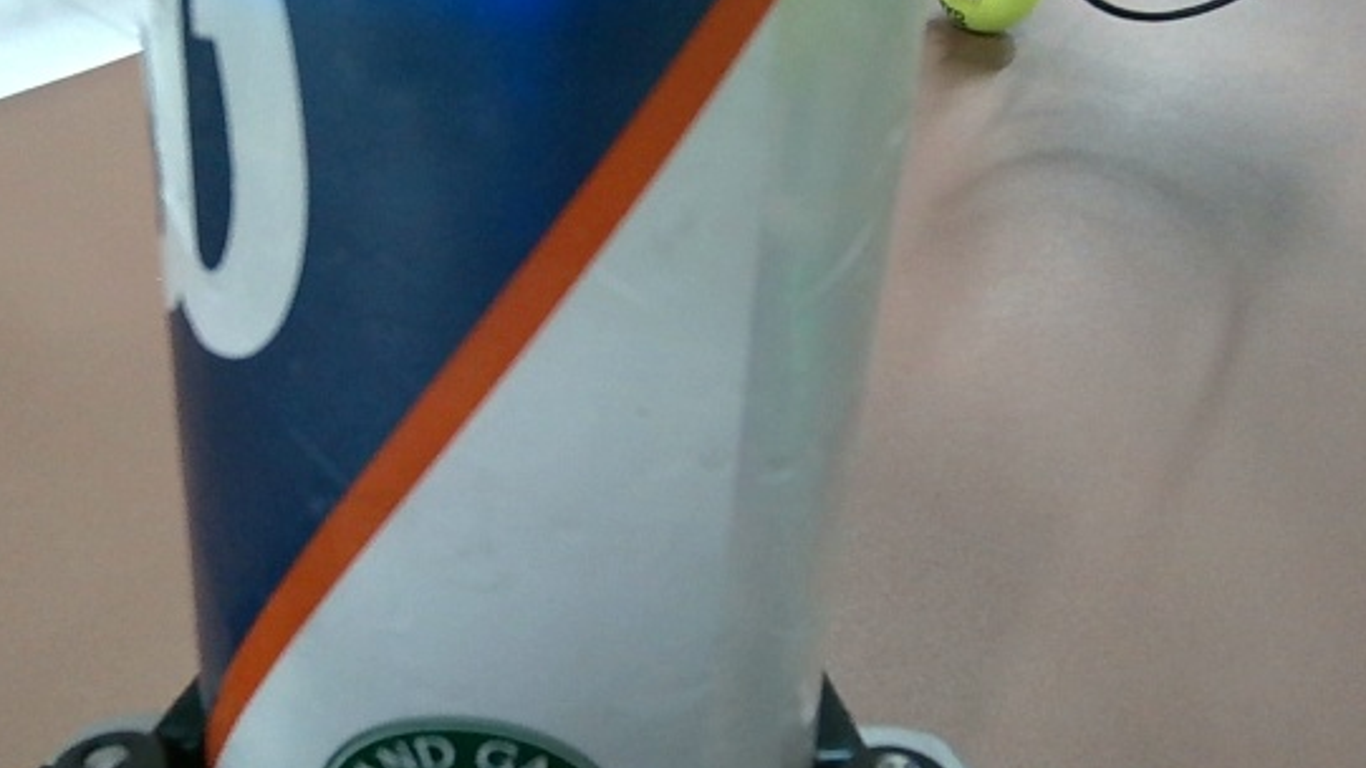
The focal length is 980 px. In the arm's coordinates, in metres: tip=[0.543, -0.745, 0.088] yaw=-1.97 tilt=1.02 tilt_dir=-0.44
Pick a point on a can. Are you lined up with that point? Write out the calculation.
Can: at (531, 8)
Going straight down, the gripper lands: below the image
Error right in the image ≈ 0.000 m
Error up in the image ≈ -0.028 m, ignoring height (the point only appears above the landing spot because of the viewpoint)
Image right, in the arm's axes = (cos(yaw), sin(yaw)) = (cos(-1.97), sin(-1.97)) = (-0.389, -0.921)
Image up, in the arm's axes = (-sin(yaw), cos(yaw)) = (0.921, -0.389)
Move = error right × image right + error up × image up = 0.000 × (-0.389, -0.921) + (-0.028) × (0.921, -0.389) = (-0.026, 0.011) m
Target = tip + move = (0.543, -0.745) + (-0.026, 0.011) = (0.517, -0.734) m
Length of the move = √((-0.026)² + 0.011²) = 0.028 m
Lined up (within 0.02 m)? 0.028 ≥ 0.02, so no
